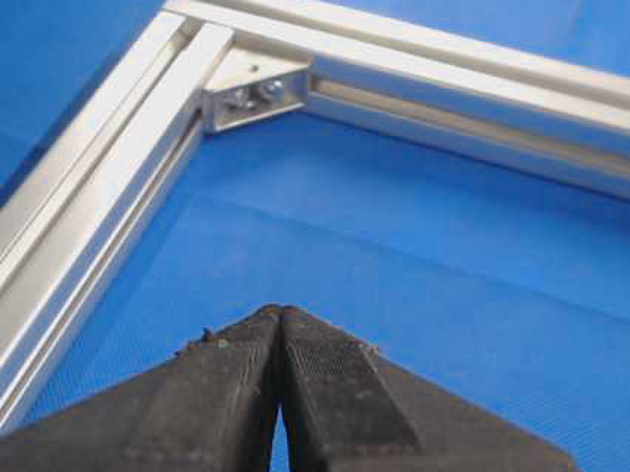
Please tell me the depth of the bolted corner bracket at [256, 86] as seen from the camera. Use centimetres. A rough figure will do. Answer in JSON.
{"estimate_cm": 33}

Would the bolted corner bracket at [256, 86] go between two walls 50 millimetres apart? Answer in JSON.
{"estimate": true}

